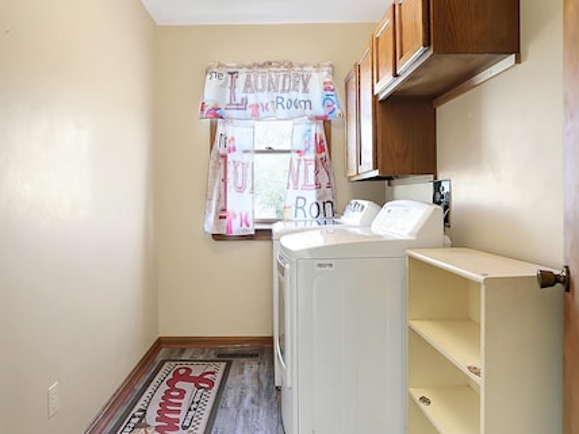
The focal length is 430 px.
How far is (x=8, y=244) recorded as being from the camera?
1385mm

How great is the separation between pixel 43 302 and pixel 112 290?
0.78 m

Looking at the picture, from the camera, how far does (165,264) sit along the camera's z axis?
336 centimetres

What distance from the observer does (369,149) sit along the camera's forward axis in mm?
2447

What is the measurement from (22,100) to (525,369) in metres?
1.83

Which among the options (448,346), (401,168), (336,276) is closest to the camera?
(448,346)

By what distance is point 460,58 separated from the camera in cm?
159

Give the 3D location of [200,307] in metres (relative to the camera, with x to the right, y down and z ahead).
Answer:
(-0.71, 0.71, 3.38)

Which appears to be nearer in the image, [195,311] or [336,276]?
[336,276]

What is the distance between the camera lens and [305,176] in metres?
3.28

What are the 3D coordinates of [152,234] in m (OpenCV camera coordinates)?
(-1.05, 0.13, 3.21)

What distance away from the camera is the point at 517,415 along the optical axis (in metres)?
1.23

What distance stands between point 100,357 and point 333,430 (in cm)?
121

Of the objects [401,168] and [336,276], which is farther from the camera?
[401,168]

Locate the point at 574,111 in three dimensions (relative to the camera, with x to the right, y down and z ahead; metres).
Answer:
(0.67, -0.25, 1.02)

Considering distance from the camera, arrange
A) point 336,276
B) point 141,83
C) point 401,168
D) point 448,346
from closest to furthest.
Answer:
point 448,346
point 336,276
point 401,168
point 141,83

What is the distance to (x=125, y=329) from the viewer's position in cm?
259

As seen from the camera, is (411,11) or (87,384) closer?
(411,11)

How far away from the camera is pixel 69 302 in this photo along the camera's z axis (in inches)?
72.2

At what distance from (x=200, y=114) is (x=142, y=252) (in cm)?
112

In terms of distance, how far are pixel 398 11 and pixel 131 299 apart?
7.36 feet

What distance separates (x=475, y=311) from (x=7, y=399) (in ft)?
5.74

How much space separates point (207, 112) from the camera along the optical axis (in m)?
3.20
